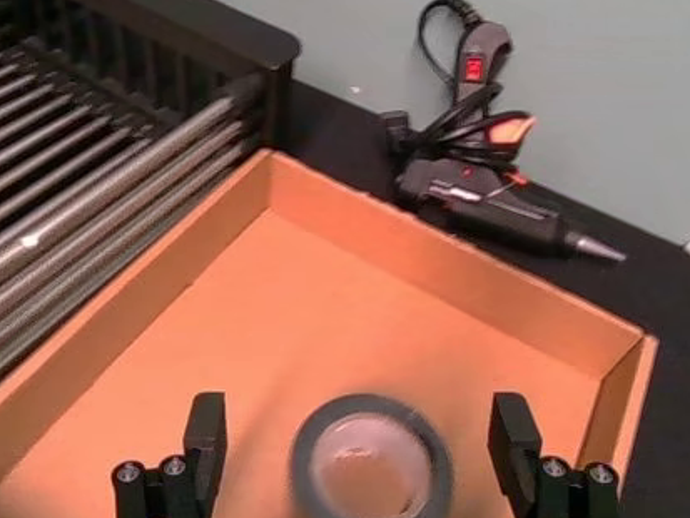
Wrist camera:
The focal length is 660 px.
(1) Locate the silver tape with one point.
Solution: <370, 465>
